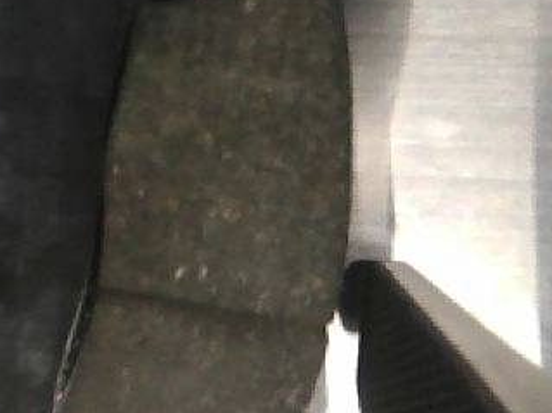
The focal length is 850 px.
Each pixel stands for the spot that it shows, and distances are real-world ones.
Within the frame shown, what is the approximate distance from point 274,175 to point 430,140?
2.7 centimetres

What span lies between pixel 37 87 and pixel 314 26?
0.143ft

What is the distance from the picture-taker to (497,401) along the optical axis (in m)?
0.09

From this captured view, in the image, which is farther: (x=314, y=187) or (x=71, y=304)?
(x=71, y=304)

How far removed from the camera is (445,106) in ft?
0.43

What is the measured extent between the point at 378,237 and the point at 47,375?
6.0 centimetres

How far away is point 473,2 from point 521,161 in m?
0.03

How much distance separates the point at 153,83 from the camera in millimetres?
114

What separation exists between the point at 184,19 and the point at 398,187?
0.146 ft

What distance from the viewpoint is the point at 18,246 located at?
0.14m

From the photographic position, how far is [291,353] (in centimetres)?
12.7

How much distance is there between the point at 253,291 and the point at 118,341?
0.02 meters

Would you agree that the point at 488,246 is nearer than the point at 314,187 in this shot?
No

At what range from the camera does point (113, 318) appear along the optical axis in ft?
0.41

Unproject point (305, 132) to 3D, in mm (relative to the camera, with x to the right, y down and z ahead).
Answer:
(4, -10, 116)

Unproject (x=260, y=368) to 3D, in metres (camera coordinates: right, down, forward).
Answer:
(-0.002, 0.023, 0.127)

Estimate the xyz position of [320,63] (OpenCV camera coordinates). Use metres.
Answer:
(0.006, -0.019, 0.113)

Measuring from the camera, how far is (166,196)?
4.69 inches

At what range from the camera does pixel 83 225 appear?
134 millimetres

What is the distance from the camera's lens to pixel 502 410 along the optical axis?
3.30 inches
